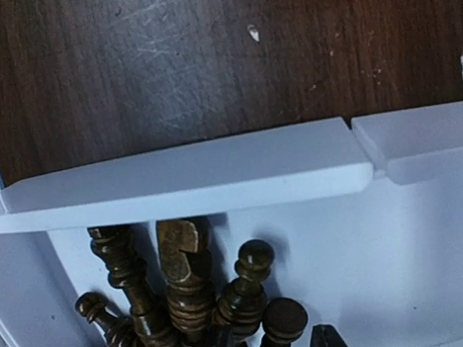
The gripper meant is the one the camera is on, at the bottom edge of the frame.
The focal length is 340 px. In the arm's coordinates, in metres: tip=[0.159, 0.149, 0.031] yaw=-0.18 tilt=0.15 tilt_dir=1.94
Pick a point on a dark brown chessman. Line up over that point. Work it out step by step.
Dark brown chessman: pixel (284, 322)
Spot straight below the gripper: (275, 309)
Error right in the picture ≈ 0.004 m
Error up in the picture ≈ -0.004 m
Picture right, in the arm's axes = (cos(yaw), sin(yaw)) = (cos(-0.18), sin(-0.18)) = (0.984, -0.179)
Picture up, in the arm's axes = (-sin(yaw), cos(yaw)) = (0.179, 0.984)
Move = error right × picture right + error up × picture up = 0.004 × (0.984, -0.179) + (-0.004) × (0.179, 0.984) = (0.003, -0.005) m
Target = tip + move = (0.159, 0.149) + (0.003, -0.005) = (0.162, 0.144) m
Length of the move = √(0.003² + (-0.005)²) = 0.006 m
Lined up already (within 0.02 m)? 0.006 < 0.02, so yes
